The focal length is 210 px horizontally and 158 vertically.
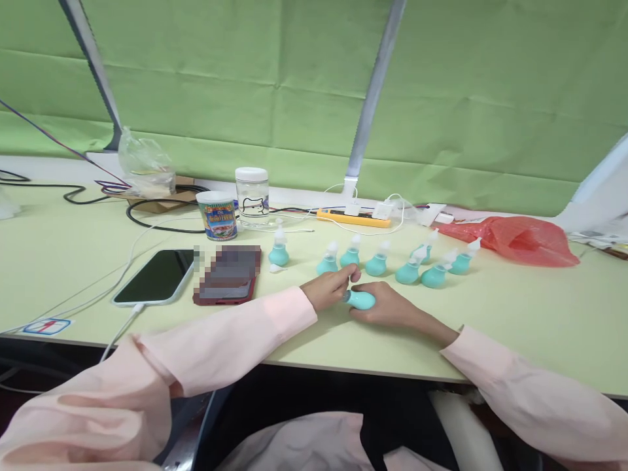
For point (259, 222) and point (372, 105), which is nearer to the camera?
point (259, 222)

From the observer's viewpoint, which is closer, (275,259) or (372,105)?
(275,259)

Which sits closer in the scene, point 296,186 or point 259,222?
point 259,222

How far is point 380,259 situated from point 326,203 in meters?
0.377

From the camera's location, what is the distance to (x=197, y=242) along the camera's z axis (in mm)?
447

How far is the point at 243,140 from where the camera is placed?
61.6cm

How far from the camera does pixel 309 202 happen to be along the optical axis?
689 mm

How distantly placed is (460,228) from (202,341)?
0.680 metres

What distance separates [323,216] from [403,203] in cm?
24.3

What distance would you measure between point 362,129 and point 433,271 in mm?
566

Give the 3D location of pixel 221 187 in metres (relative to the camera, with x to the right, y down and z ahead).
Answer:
(-0.295, -0.201, 0.668)

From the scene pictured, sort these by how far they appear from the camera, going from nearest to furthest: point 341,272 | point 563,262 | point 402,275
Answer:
point 341,272
point 402,275
point 563,262

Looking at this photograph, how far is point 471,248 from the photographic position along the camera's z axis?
39.5 cm

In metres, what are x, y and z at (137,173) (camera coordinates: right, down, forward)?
(-0.432, -0.199, 0.514)

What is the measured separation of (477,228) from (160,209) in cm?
86.1

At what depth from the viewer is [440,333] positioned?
0.765 feet

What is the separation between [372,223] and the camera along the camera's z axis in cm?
59.0

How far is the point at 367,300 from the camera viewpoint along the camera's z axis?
270 mm

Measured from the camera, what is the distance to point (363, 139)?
64.0 centimetres

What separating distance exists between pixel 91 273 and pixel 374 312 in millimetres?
548

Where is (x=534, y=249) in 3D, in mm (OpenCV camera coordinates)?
(594, 52, 552)

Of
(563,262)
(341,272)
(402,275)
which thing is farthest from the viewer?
(563,262)

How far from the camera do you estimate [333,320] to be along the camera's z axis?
0.958 ft
